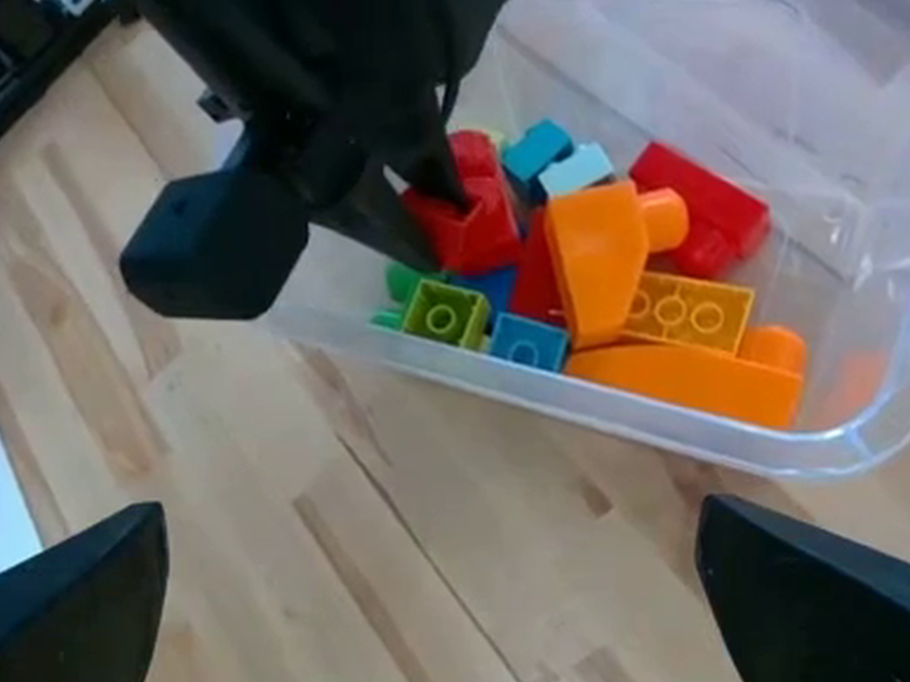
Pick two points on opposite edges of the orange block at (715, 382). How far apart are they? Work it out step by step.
Physical size ~ 8.6 cm
Edge pixels: (588, 351), (798, 403)
Size in pixels = sqrt((798 - 588)**2 + (403 - 351)**2) = 216 px
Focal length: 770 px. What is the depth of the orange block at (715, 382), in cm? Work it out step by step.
Distance from the camera = focal length * physical size / size in pixels = 770 * 8.6 / 216 = 30.7 cm
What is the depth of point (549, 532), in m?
0.366
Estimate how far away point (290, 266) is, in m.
0.223
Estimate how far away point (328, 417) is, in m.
0.428
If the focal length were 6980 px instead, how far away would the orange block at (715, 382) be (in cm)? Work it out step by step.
Distance from the camera = focal length * physical size / size in pixels = 6980 * 8.6 / 216 = 277.9 cm
